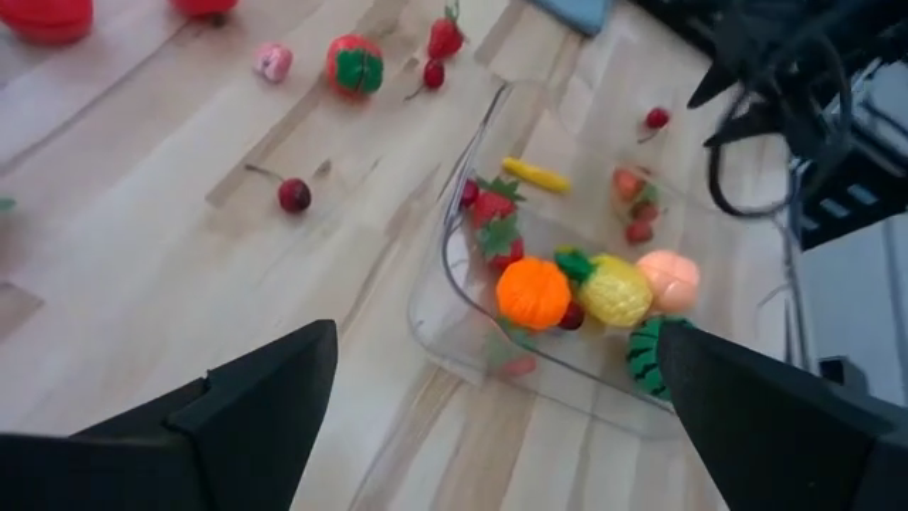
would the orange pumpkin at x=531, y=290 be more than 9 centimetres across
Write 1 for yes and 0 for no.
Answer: 0
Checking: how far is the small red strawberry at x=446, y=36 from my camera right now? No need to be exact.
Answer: 41 centimetres
